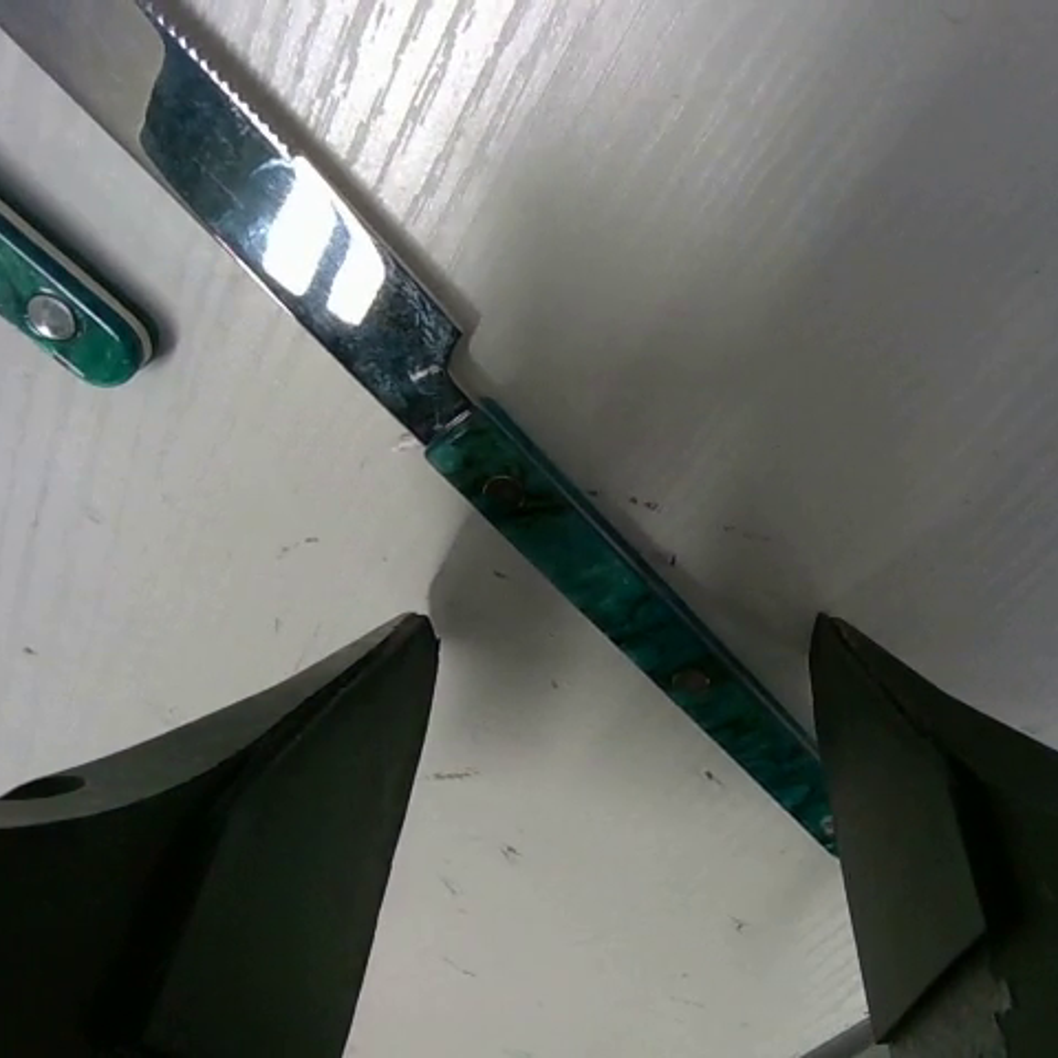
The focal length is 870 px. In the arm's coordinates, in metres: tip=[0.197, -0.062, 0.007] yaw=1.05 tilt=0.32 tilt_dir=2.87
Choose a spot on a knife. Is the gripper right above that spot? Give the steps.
Knife: pixel (115, 54)
Where the gripper would land: (620, 638)
Gap right in the image ≈ -0.061 m
Gap up in the image ≈ 0.088 m
Image right, in the arm's axes = (cos(yaw), sin(yaw)) = (cos(1.05), sin(1.05)) = (0.498, 0.867)
Image up, in the arm's axes = (-sin(yaw), cos(yaw)) = (-0.867, 0.498)
Move = gap right · image right + gap up · image up = -0.061 · (0.498, 0.867) + 0.088 · (-0.867, 0.498) = (-0.107, -0.009) m
Target = tip + move = (0.197, -0.062) + (-0.107, -0.009) = (0.090, -0.071) m
Length of the move = √((-0.107)² + (-0.009)²) = 0.107 m
Lined up (within 0.02 m)? 0.107 ≥ 0.02, so no
